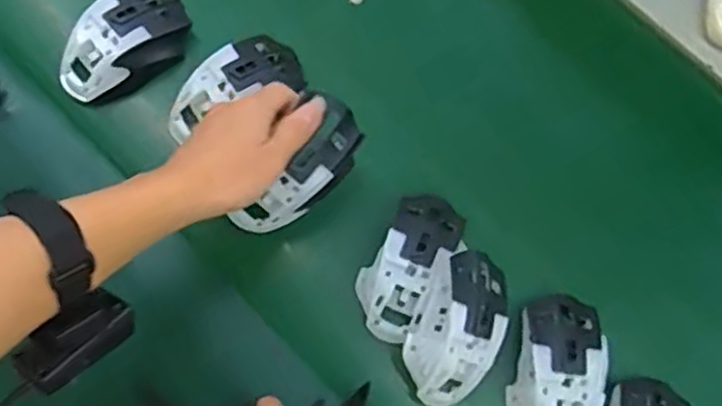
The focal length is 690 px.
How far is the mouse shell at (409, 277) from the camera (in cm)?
53.1
